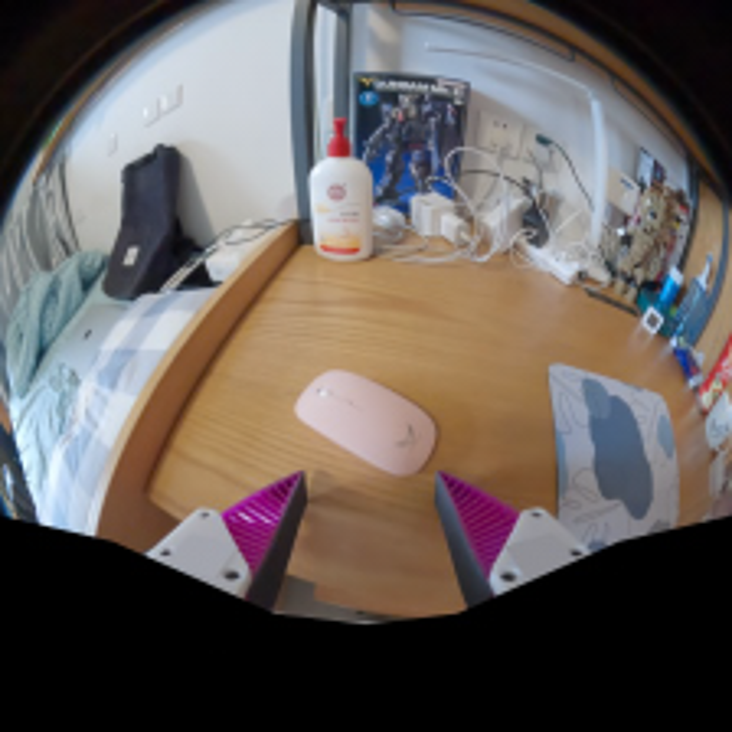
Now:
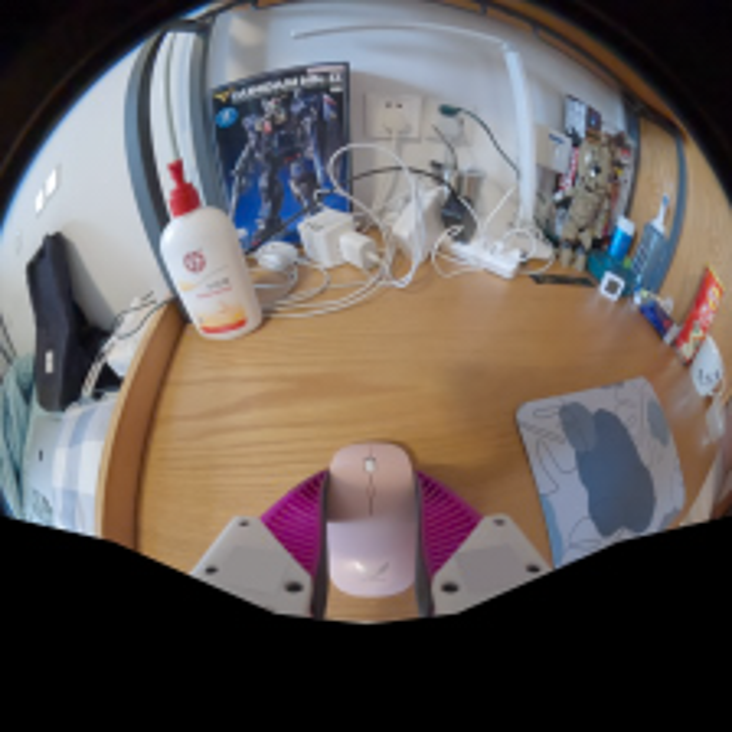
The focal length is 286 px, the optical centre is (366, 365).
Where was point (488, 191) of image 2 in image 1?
[564, 212]
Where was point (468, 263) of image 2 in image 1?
[537, 263]
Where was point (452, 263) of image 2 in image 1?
[525, 260]
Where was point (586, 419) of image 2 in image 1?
[604, 397]
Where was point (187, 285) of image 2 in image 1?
[324, 208]
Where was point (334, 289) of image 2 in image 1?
[430, 251]
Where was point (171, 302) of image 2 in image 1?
[297, 222]
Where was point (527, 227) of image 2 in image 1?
[591, 251]
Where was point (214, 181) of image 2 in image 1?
hidden
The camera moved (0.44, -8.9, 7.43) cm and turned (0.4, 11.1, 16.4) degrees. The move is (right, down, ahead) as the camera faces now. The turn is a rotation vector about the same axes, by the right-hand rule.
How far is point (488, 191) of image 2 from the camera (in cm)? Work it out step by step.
In image 1: (564, 212)
Lens distortion: too large to triangulate
Estimated depth ≈ 43.3 cm
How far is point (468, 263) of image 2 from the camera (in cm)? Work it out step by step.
In image 1: (537, 263)
Lens distortion: too large to triangulate
Estimated depth ≈ 38.5 cm
